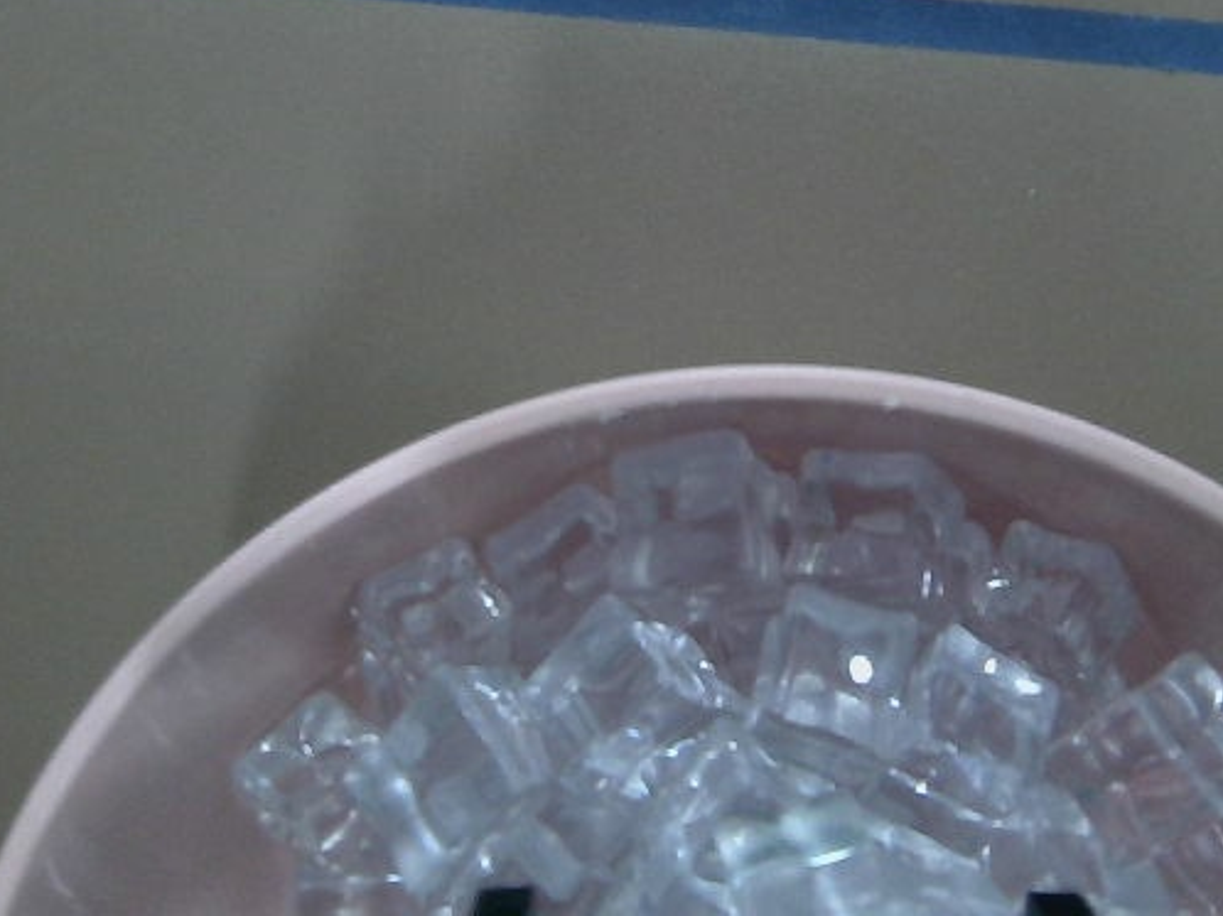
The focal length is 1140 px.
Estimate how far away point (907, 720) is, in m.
0.171
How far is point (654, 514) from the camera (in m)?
0.179
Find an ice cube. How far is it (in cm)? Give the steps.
Location: (833, 656)
Opposite edges: (765, 646), (904, 686)
Apparent size = √((904 − 765)² + (686 − 646)²) = 145 px
Real size ≈ 2.2 cm
Distance = focal length × real size ÷ apparent size = 1140 × 2.2 ÷ 145 = 17.3 cm
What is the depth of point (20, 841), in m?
0.132
